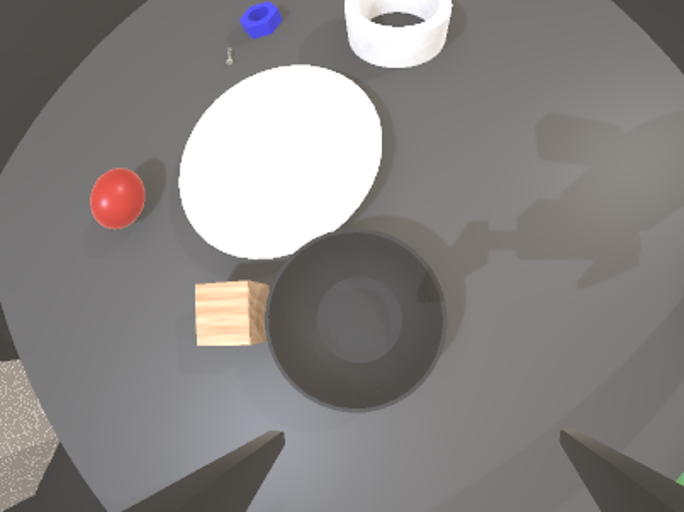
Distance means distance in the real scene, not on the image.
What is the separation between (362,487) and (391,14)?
47.2 cm

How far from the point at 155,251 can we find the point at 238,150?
0.125 metres

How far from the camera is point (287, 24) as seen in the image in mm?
348

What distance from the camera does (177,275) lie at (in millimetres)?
315

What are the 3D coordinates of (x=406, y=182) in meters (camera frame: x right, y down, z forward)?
(0.053, -0.063, 0.296)

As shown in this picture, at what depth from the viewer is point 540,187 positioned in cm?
27.8

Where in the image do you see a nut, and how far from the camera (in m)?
[262, 26], 0.333 m

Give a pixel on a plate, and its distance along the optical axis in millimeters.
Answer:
(280, 161), 311 millimeters

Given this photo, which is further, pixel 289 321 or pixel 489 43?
pixel 489 43

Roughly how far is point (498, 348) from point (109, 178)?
378 mm

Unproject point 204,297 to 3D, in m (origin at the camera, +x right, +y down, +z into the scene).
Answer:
(-0.105, 0.028, 0.257)

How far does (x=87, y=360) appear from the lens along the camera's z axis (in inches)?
12.67

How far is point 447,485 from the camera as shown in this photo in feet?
0.815

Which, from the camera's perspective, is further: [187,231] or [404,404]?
[187,231]

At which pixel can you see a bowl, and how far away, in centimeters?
(355,321), 27.9 centimeters

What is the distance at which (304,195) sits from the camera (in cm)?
30.2

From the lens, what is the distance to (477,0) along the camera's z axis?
0.323 m

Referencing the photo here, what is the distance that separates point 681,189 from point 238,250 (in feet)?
1.477

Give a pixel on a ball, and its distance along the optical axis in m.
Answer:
(117, 199), 0.285 m

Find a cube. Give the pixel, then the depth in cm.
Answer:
[231, 312], 25.2 cm

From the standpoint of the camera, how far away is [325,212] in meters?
0.287

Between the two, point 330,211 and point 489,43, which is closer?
point 330,211
